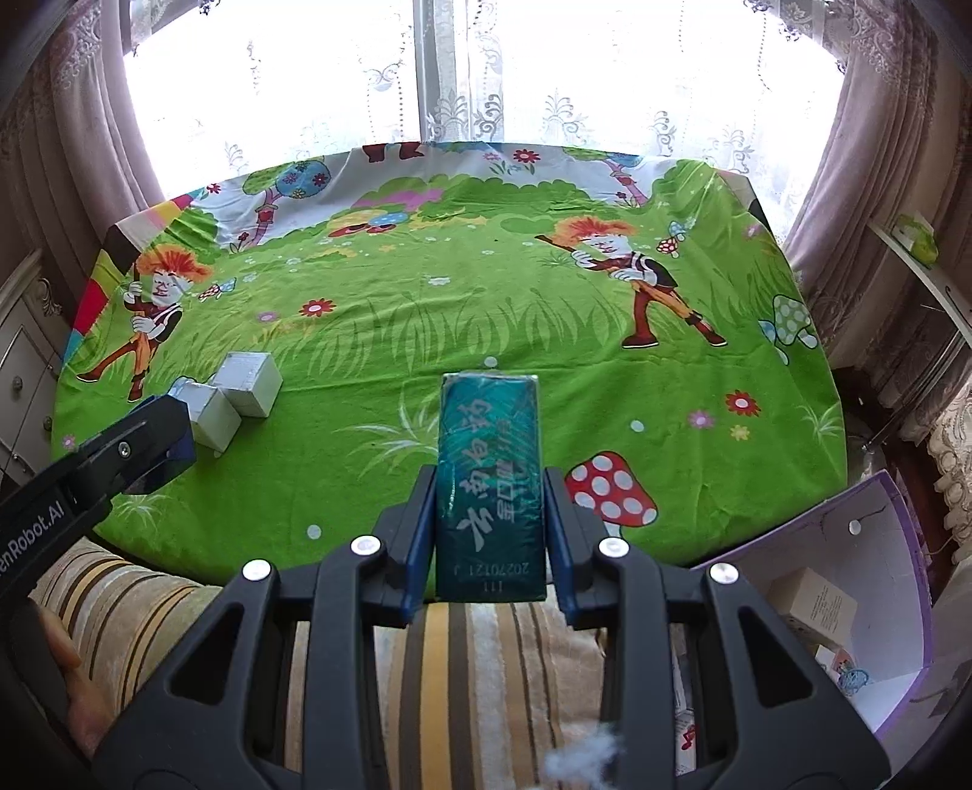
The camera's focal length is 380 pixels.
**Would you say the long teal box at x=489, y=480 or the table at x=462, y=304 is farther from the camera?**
the table

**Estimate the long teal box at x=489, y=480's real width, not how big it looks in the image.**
3.0 cm

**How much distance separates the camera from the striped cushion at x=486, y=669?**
11.8 cm

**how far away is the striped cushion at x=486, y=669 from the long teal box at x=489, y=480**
9.3 cm

